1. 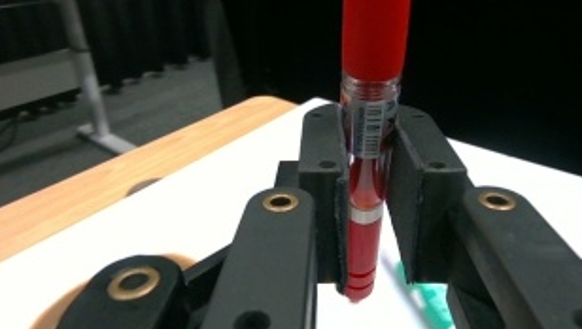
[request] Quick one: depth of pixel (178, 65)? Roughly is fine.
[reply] 2.49 meters
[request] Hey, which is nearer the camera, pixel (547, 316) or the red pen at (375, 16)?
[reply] pixel (547, 316)
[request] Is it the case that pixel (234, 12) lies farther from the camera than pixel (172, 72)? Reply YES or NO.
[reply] NO
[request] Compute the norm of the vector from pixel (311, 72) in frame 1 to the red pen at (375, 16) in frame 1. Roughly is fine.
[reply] 1.20 meters
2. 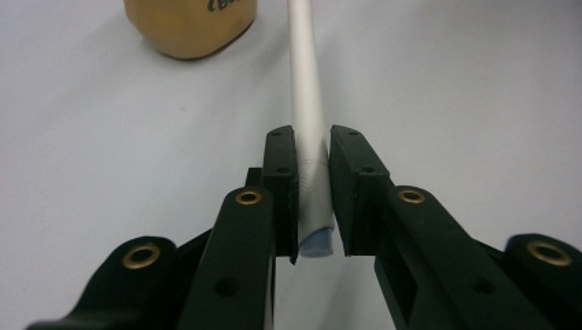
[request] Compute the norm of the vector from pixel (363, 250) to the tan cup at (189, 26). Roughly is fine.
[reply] 0.15 meters
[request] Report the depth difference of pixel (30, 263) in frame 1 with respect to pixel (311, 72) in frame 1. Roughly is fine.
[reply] -0.95 meters
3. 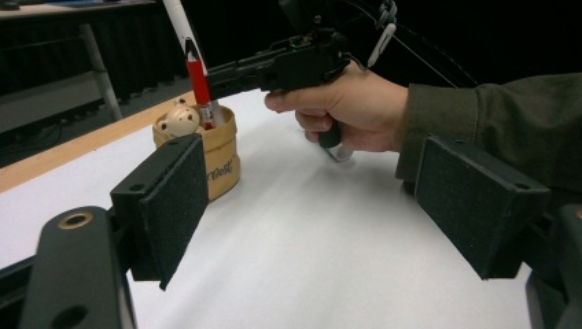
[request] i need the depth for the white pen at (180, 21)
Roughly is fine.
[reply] 0.22 meters
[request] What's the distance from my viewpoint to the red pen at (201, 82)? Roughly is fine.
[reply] 0.24 meters
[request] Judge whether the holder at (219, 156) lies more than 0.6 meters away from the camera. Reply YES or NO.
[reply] NO
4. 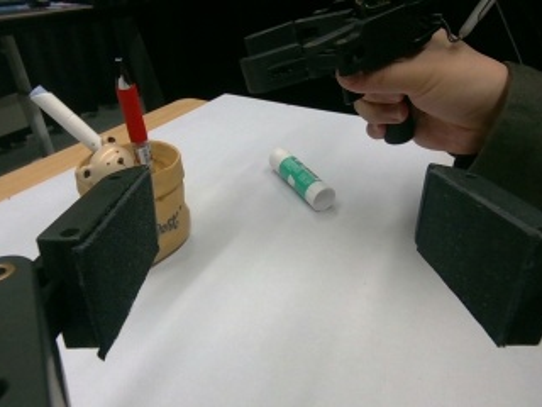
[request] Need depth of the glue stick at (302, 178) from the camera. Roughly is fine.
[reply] 0.36 meters
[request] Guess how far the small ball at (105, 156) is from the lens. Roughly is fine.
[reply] 0.23 meters
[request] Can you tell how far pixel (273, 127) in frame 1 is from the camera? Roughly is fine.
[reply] 0.48 meters
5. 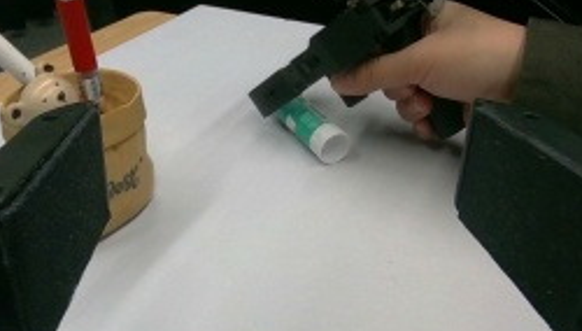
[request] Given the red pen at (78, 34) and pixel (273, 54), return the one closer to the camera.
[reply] the red pen at (78, 34)
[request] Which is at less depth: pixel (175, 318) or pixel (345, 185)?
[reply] pixel (175, 318)
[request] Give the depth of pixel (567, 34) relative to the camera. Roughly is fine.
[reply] 0.30 meters
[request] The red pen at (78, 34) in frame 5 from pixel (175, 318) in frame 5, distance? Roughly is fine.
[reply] 0.14 meters
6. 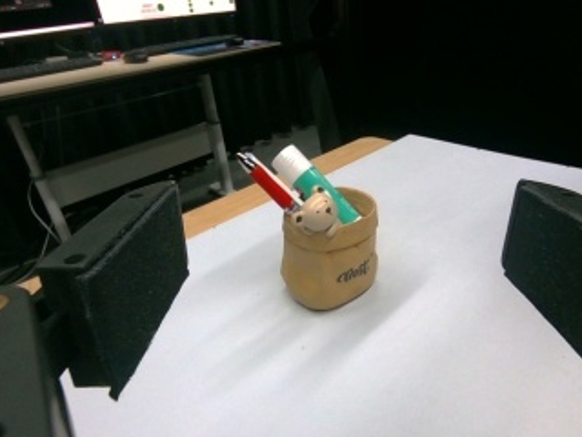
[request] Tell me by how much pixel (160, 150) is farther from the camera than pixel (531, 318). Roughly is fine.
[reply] 1.53 meters
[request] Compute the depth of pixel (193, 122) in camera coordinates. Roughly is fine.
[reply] 2.25 meters
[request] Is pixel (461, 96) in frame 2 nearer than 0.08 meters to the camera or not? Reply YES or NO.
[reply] NO
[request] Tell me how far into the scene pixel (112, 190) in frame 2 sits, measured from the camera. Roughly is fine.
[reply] 0.14 meters
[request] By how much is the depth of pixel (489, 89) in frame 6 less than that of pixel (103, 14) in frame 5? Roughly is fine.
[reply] 0.53 meters
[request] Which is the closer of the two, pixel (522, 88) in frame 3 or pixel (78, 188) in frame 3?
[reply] pixel (522, 88) in frame 3
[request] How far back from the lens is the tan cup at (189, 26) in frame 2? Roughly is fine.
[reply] 0.17 meters
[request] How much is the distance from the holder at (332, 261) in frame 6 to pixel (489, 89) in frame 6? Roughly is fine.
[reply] 0.91 meters
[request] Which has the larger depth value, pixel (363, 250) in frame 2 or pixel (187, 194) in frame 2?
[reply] pixel (187, 194) in frame 2
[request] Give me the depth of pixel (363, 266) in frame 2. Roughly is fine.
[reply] 0.12 meters
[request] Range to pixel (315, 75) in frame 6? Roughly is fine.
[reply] 1.59 meters
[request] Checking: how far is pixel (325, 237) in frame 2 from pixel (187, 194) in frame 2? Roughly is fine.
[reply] 0.08 meters
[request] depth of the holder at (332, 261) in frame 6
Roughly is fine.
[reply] 0.30 meters
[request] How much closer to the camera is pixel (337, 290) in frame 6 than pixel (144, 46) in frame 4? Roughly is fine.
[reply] 1.12 meters
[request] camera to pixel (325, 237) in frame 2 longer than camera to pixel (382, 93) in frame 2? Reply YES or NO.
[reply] NO
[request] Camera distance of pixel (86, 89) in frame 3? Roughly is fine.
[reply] 1.61 meters
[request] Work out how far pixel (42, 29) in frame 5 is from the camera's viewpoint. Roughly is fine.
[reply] 2.35 meters
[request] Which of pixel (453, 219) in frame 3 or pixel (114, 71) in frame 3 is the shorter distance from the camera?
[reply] pixel (453, 219) in frame 3
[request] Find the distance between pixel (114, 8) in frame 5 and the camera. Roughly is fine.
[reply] 1.48 meters
